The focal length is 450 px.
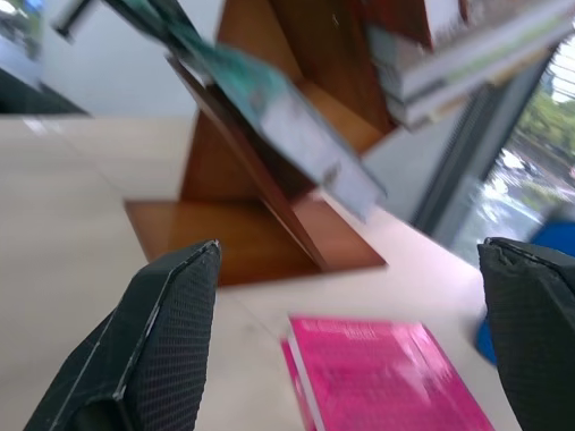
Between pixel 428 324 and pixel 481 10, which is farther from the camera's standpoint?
pixel 428 324

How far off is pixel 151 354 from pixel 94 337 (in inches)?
0.48

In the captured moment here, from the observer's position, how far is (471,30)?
1.092ft

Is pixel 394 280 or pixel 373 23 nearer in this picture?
pixel 373 23

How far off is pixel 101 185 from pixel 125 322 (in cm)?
51.7

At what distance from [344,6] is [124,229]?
0.310 meters

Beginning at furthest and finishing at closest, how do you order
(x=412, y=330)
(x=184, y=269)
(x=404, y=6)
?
(x=412, y=330)
(x=404, y=6)
(x=184, y=269)

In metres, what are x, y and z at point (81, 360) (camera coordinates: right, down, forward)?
(-0.030, 0.021, 0.066)

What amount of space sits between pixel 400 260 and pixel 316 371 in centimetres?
29.4

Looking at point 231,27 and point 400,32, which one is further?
point 231,27

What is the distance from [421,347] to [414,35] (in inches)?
11.26

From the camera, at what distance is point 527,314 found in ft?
0.252

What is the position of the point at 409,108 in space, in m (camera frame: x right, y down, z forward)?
(0.107, -0.093, 0.384)

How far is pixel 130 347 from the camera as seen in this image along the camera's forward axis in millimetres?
65

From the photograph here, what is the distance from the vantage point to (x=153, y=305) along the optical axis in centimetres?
7.0

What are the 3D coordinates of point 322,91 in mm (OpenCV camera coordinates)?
(40, -139, 498)

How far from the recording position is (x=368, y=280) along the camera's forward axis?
536mm

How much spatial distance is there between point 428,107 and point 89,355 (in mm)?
376

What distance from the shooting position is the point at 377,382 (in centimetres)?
37.3

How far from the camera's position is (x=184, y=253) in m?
0.090

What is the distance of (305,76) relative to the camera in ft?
1.680

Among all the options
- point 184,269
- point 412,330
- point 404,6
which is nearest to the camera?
point 184,269

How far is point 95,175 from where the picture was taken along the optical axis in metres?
0.560
